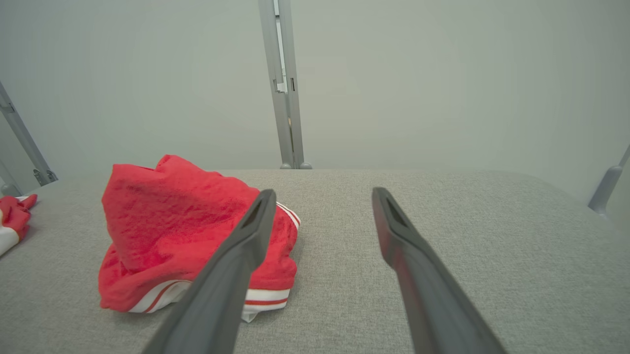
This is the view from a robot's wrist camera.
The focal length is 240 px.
Input: How much distance separates the camera from the surface at <533, 49>? In centimeters, please.
Output: 57.5 centimeters
Input: Can you tell how far the surface at <347, 183> is from the camera? In centimeters, please.
Output: 41.8 centimeters
Input: In this image, which is closer: the surface at <298, 289> or the surface at <165, 31>?
Output: the surface at <298, 289>
Input: depth check: the surface at <250, 312> vs the surface at <224, 30>, which is farther
Output: the surface at <224, 30>
Input: What distance separates the surface at <229, 296> from the camera? In centimeters, please.
Output: 6.5 centimeters
Input: Say how far the surface at <298, 289> is from the surface at <347, 183>. In centimeters, please.
Output: 22.1 centimeters
